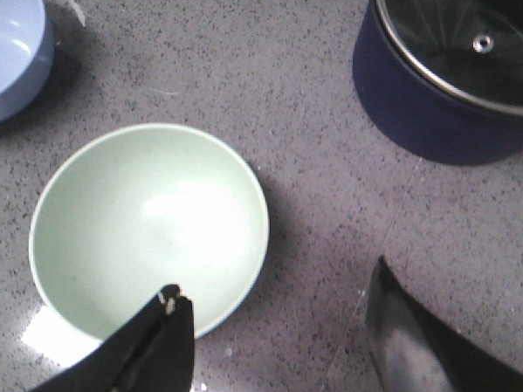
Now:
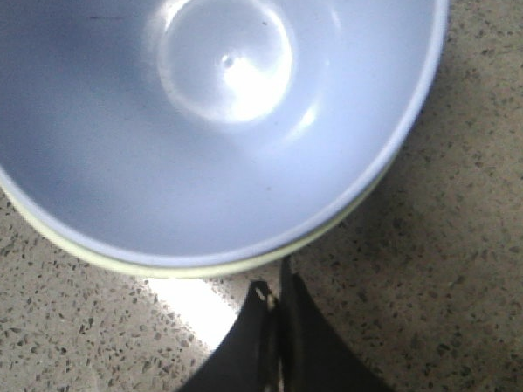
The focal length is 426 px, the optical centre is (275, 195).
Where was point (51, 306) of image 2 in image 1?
hidden
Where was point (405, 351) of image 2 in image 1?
[295, 346]
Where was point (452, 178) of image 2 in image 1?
[299, 246]
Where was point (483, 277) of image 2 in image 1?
[325, 294]
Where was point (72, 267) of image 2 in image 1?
hidden
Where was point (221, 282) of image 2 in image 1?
hidden
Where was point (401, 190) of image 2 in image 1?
[274, 259]
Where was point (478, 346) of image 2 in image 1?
[330, 331]
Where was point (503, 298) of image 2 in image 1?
[337, 302]
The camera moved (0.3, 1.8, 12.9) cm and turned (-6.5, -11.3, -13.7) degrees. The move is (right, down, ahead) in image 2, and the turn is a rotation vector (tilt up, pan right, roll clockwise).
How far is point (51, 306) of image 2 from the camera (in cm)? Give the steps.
Same point in image 1: hidden, so can't triangulate
Estimated depth ≈ 16.6 cm
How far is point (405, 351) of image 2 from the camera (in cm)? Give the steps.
Same point in image 1: (295, 346)
Lens distortion: small
Corrected for the turn = (295, 346) rotated by (6.5, 11.3, 13.7) degrees = (348, 307)
Shift in x = 348 − 405 = -57 px
Pixels from centre = 348 − 275 = 73 px
Depth = (focal length × move right − pixels from centre × move ahead) / shift = (426 × 0.3 − 73 × 12.9) / (-57) = (127.8 − 941.7) / (-57) = -813.9 / (-57) = 14.3 cm
